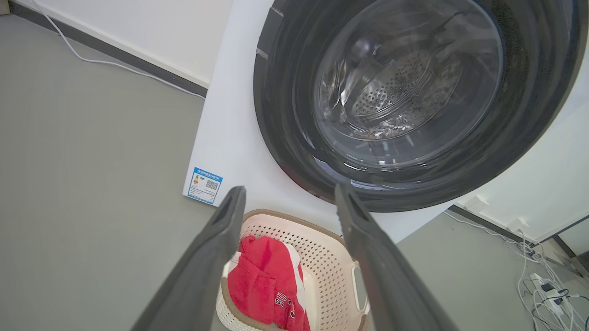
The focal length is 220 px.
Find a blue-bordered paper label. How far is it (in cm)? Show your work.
Position in the image: (205, 183)
Edge pixels: (191, 181), (217, 191)
Apparent size = √((217 − 191)² + (191 − 181)²) = 28 px
Real size ≈ 6.4 cm
Distance = focal length × real size / apparent size = 220 × 6.4 / 28 = 50.3 cm
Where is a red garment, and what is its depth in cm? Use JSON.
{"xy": [267, 288], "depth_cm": 39.7}
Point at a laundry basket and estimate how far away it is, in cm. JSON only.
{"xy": [336, 313], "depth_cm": 47.2}
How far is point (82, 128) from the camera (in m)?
0.58
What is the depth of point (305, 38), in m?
0.32
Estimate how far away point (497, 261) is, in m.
0.95
